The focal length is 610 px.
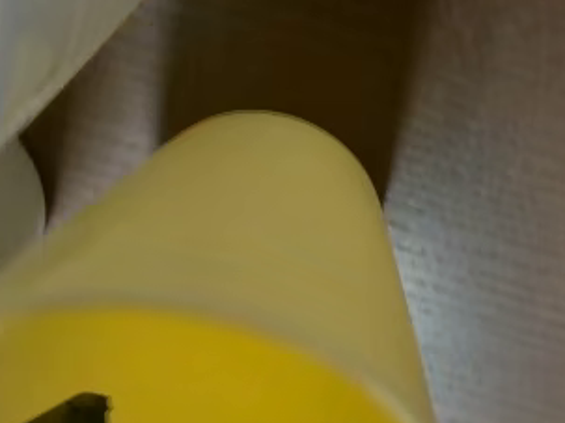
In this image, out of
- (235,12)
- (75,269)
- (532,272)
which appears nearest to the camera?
(75,269)

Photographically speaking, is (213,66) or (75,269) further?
(213,66)

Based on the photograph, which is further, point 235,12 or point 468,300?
point 468,300

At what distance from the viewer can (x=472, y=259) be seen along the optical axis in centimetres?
15.1

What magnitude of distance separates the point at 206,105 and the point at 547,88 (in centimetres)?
7.7

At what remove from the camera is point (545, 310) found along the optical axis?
156mm

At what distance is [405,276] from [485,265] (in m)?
0.02

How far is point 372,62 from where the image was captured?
0.13m

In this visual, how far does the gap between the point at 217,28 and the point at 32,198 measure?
6.3 centimetres

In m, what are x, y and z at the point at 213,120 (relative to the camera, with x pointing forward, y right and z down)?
(0.141, -0.015, -0.021)

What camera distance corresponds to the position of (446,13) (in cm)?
12.3

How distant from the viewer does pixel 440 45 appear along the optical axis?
0.416 feet

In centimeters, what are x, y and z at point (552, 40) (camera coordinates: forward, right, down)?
(12.2, 5.7, -3.7)

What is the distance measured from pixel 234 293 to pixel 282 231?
1.9 centimetres

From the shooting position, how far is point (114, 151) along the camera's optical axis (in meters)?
0.15

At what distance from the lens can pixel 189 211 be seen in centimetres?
8.3

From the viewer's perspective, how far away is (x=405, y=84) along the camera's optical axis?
132 mm

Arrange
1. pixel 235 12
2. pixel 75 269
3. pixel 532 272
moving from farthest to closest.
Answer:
pixel 532 272
pixel 235 12
pixel 75 269

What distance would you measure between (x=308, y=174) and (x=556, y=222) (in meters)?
0.07

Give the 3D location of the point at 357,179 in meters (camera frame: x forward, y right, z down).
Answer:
(0.132, 0.017, -0.007)

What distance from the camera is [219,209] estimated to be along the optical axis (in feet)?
0.28

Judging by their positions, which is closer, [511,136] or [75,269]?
[75,269]
